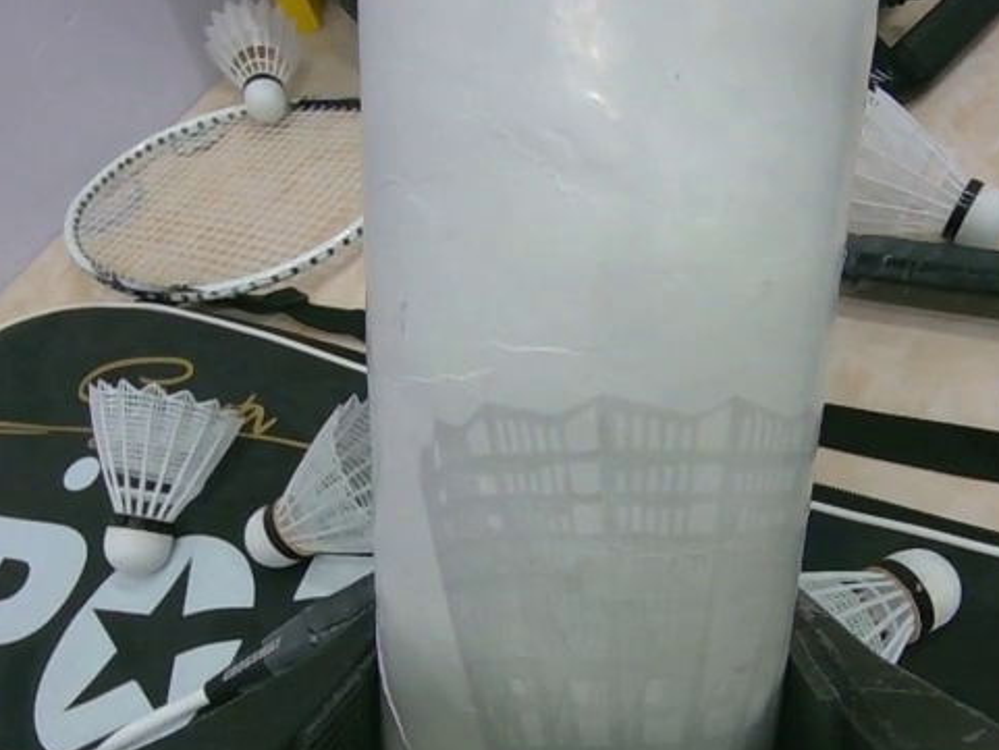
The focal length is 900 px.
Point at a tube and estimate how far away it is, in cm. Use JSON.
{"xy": [613, 406], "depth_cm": 8.3}
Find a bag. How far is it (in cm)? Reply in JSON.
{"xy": [11, 491], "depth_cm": 43.8}
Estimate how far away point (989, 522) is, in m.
0.316
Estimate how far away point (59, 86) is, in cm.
57.3
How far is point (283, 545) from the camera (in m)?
0.357
